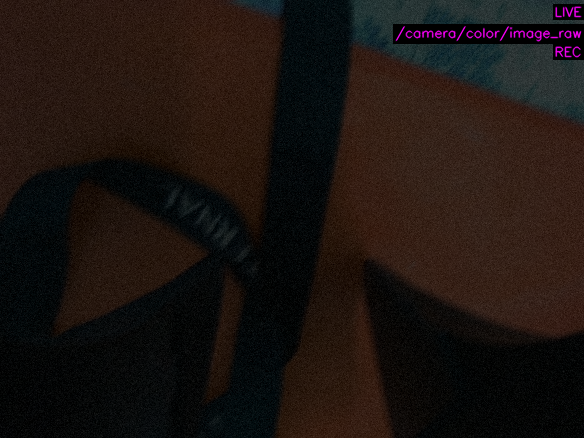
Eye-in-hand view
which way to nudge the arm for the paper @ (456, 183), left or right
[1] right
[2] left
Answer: [1]
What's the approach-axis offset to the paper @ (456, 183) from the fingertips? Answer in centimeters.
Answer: 2.1cm.
